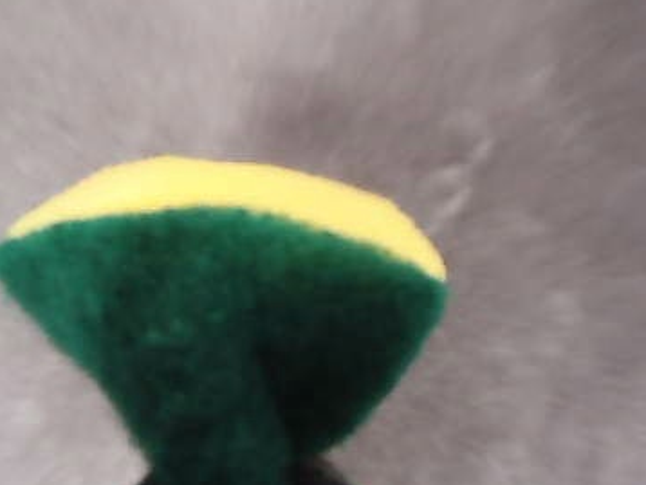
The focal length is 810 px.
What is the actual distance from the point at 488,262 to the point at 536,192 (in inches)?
0.75

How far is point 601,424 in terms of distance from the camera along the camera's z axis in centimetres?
18.7

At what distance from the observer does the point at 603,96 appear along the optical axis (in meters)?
0.191

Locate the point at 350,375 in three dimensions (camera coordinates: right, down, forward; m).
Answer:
(0.004, 0.018, 0.111)

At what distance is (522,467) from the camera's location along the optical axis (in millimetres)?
185

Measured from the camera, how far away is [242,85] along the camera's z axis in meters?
0.185

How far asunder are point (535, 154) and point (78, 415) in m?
0.119

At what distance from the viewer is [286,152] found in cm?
18.4

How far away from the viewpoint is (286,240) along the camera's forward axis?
0.330 ft

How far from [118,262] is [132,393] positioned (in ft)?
0.053

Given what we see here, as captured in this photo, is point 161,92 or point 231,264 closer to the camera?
point 231,264

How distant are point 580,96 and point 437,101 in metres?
0.032

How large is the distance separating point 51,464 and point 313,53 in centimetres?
11.1

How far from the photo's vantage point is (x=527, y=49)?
0.191 meters

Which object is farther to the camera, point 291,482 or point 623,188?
point 623,188

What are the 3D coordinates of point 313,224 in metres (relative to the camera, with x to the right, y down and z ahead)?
(-0.001, -0.002, 0.103)

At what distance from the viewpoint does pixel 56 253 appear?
3.86 inches

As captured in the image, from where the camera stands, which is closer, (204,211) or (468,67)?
(204,211)

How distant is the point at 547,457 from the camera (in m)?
0.186

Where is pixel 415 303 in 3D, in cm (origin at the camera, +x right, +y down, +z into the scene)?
(1.2, 0.8, 11.1)
